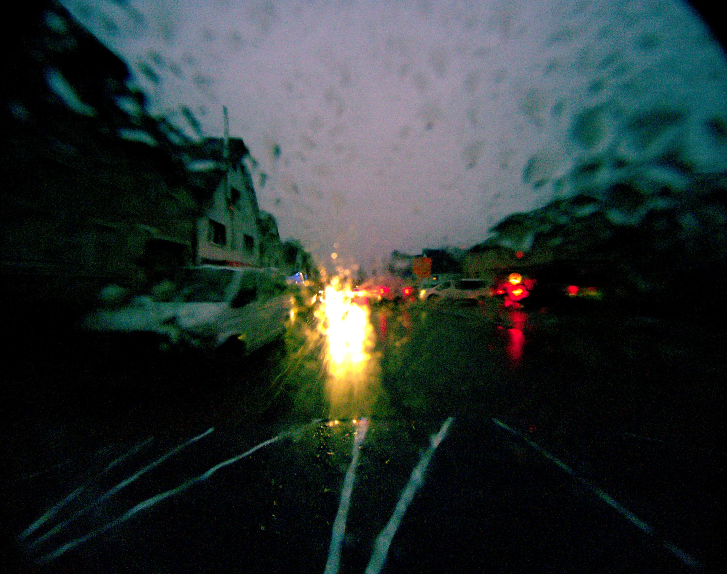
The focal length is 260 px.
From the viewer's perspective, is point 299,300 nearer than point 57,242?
No

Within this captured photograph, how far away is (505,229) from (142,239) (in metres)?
37.8

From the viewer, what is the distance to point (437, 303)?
19.7m

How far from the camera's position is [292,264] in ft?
149

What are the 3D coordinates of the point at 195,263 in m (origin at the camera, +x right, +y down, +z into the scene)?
(-8.31, -1.30, 12.56)

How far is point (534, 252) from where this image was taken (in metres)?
30.0

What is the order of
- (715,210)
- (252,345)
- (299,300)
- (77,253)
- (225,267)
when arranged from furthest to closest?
(715,210) > (299,300) > (225,267) > (77,253) > (252,345)

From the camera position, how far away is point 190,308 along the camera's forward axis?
11.6 ft

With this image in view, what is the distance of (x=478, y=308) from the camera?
63.5ft

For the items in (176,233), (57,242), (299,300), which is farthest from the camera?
(299,300)

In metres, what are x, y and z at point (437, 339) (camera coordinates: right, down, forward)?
(2.21, 1.52, 7.84)

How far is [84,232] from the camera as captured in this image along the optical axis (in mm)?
7398

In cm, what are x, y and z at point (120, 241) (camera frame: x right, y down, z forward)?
(-821, -163, 857)

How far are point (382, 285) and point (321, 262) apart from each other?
57864 millimetres

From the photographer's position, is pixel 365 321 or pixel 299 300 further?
pixel 299 300

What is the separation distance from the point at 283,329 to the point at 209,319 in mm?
3069

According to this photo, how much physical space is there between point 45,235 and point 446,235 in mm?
22738

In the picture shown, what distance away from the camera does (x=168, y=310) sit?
11.4ft

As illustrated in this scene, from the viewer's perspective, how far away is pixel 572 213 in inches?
295

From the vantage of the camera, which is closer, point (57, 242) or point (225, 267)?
point (57, 242)

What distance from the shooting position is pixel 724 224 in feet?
80.8

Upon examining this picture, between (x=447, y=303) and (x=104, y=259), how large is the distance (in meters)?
18.9

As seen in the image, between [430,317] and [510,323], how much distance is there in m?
8.99
